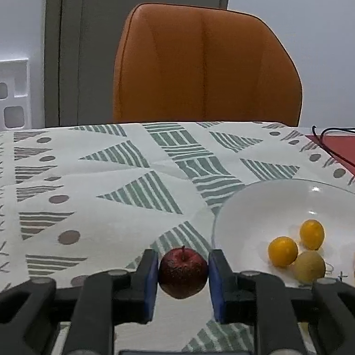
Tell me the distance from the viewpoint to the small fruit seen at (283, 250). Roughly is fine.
26 centimetres
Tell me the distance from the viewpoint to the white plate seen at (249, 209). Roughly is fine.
30 centimetres
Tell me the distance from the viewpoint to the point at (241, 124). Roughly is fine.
54 centimetres
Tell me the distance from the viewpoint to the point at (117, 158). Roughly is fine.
39 centimetres
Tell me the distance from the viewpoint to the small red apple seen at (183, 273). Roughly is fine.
13 centimetres
